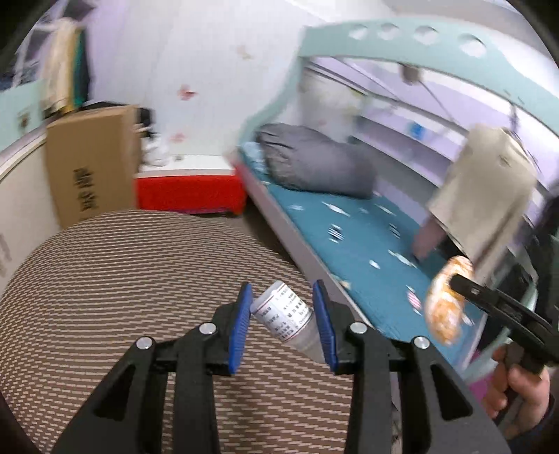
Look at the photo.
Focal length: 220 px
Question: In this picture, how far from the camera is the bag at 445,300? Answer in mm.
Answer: Approximately 172 millimeters.

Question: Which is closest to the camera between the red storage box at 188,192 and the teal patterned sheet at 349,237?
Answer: the teal patterned sheet

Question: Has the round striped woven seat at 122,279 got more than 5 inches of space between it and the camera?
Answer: yes

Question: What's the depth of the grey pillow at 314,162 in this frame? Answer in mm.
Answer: The camera is 1302 millimeters from the grey pillow at 314,162.

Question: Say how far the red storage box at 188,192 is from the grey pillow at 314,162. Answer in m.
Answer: Roughly 0.853 meters in a straight line.

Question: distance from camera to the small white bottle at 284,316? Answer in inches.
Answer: About 4.2 inches from the camera.

